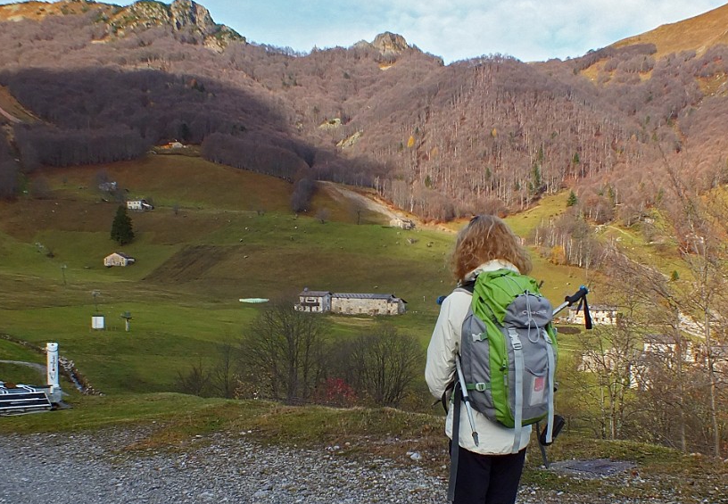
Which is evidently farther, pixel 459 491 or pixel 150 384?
pixel 150 384

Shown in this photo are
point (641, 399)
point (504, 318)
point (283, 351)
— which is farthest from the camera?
point (283, 351)

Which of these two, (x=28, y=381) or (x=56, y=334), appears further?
(x=56, y=334)

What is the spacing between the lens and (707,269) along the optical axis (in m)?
14.5

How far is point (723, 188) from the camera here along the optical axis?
15349 mm

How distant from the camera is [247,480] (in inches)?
329

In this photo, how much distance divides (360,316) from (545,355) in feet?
245

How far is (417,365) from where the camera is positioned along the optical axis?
47.5 m

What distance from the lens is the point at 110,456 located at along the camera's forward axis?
1059 centimetres

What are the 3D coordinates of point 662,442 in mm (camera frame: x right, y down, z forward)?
(9996, 6372, 19211)

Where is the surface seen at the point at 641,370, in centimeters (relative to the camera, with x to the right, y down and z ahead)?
(882, 379, 1839)

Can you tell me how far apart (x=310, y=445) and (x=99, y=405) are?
453 inches

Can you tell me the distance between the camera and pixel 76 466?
33.2 feet

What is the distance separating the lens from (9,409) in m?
17.4

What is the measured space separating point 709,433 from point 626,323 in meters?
4.20

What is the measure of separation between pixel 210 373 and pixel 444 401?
141 ft

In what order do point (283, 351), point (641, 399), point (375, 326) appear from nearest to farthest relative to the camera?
point (641, 399) < point (283, 351) < point (375, 326)

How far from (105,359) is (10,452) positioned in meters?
32.7

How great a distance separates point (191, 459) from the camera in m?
9.67

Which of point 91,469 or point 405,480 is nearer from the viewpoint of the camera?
point 405,480

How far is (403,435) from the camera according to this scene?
9.83 metres

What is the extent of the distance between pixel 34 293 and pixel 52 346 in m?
51.4

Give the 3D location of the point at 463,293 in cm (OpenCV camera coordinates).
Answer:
(66, 28, 387)
